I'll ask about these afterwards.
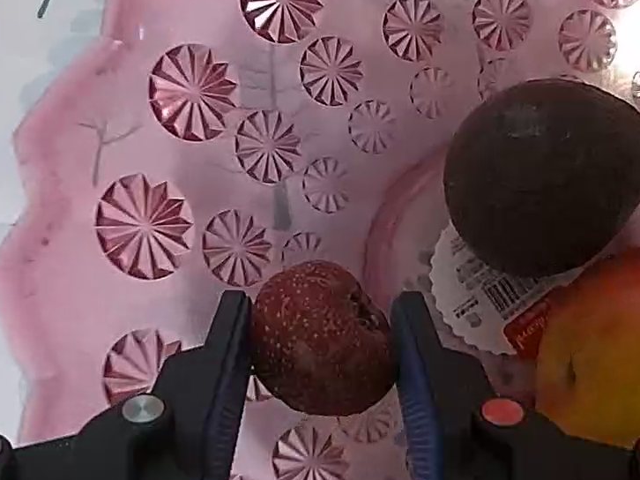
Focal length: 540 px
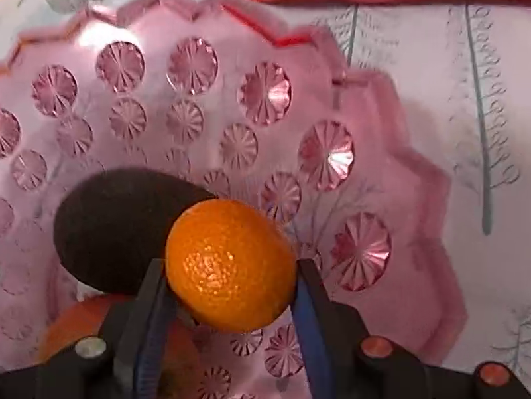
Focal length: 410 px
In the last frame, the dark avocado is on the left.
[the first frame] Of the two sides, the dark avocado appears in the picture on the right.
